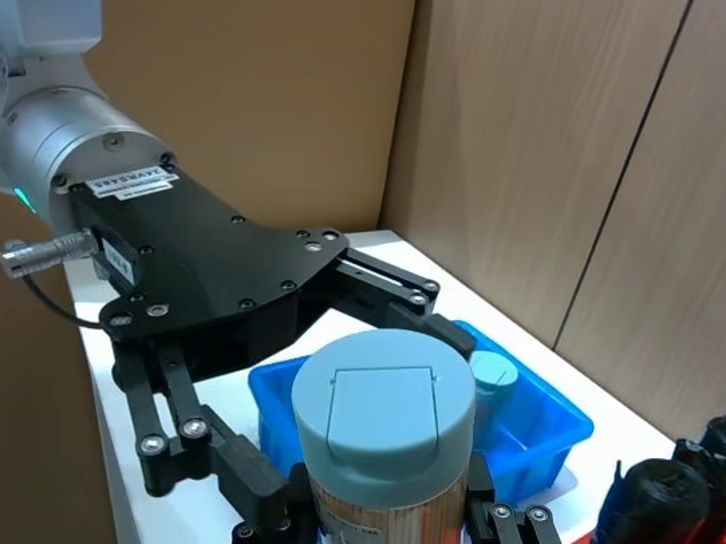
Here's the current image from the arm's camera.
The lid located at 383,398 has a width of 4.1 cm.
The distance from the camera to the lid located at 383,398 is 12.6 cm.
